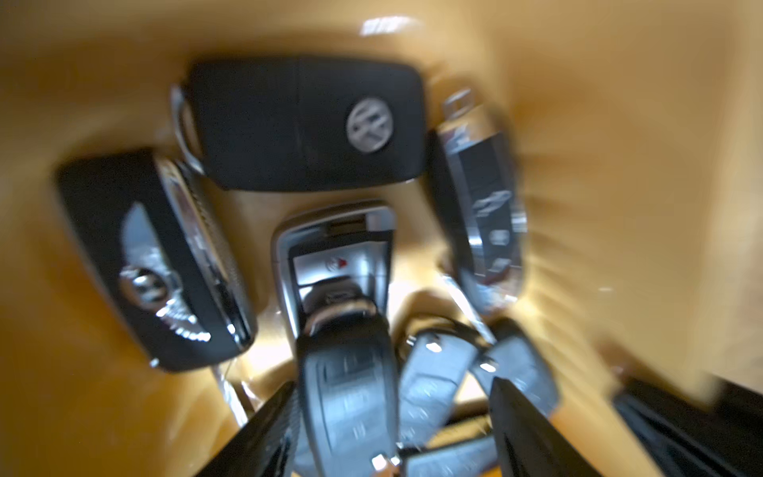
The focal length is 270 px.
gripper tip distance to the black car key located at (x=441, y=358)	3.2 cm
